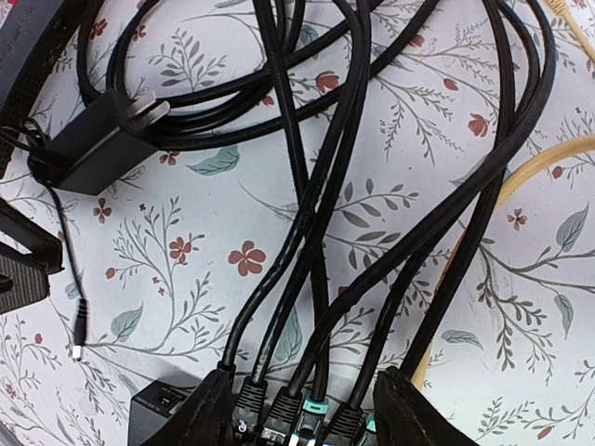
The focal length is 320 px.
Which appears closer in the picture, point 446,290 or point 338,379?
point 446,290

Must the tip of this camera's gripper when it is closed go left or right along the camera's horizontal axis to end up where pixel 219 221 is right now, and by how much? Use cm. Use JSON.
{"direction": "left", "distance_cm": 3.9}

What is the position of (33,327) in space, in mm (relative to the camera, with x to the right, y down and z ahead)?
(-196, 78, 167)

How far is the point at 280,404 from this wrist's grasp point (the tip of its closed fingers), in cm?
4.5

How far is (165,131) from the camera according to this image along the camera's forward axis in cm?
14.9

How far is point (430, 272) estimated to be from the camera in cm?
13.5

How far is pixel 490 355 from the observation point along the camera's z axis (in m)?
0.129

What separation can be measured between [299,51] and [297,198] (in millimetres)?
71

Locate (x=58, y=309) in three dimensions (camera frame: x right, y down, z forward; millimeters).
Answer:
(-160, 59, 163)

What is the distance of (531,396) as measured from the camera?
0.124m

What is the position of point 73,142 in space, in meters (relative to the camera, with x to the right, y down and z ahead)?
(-0.104, -0.036, 0.118)

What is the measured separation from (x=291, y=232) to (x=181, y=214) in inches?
2.32

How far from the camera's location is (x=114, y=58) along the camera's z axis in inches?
6.21

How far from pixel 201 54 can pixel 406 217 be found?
13.8 cm

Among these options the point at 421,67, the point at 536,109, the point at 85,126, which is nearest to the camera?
the point at 536,109

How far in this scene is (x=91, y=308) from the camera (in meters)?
0.158

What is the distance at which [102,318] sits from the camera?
15.7cm

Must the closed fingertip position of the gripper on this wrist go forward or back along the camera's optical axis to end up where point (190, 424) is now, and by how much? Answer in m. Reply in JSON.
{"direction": "back", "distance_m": 0.033}

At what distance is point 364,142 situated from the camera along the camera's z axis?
0.462 ft

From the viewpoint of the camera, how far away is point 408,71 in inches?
5.46

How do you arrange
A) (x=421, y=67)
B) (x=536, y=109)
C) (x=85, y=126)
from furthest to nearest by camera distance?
(x=421, y=67) → (x=85, y=126) → (x=536, y=109)

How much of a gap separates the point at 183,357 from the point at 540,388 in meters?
0.198

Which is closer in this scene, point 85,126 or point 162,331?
point 85,126

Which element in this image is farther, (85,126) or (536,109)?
(85,126)

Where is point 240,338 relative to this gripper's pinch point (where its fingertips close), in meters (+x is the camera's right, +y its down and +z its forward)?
(-0.027, -0.001, 0.039)

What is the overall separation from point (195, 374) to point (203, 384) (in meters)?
0.082

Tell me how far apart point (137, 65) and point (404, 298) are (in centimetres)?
19.7
